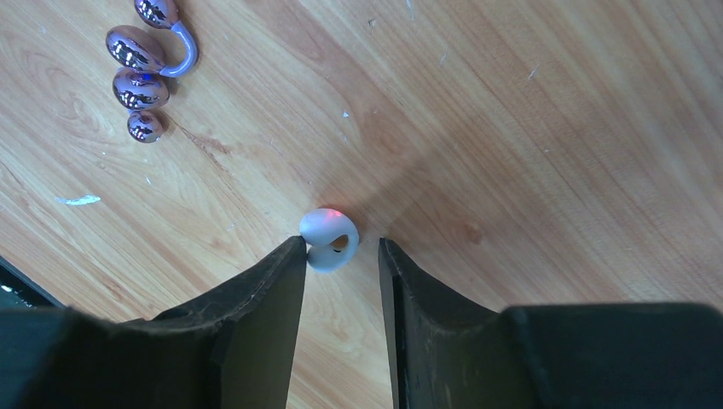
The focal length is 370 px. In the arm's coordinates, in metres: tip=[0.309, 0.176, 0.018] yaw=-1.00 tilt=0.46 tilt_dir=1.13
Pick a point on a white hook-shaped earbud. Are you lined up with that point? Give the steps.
White hook-shaped earbud: pixel (327, 226)
Spot straight below the gripper: (343, 246)
Offset right in the picture ~ -0.006 m
Offset up in the picture ~ 0.010 m
Picture right, in the arm's axes = (cos(yaw), sin(yaw)) = (cos(-1.00), sin(-1.00)) = (0.540, -0.841)
Picture up, in the arm's axes = (-sin(yaw), cos(yaw)) = (0.841, 0.540)
Move = offset right * picture right + offset up * picture up = -0.006 * (0.540, -0.841) + 0.010 * (0.841, 0.540) = (0.005, 0.010) m
Goal = tip + move = (0.309, 0.176) + (0.005, 0.010) = (0.314, 0.186) m
Length of the move = sqrt(0.005**2 + 0.010**2) = 0.011 m
Lined up (within 0.02 m)? 0.011 < 0.02, so yes
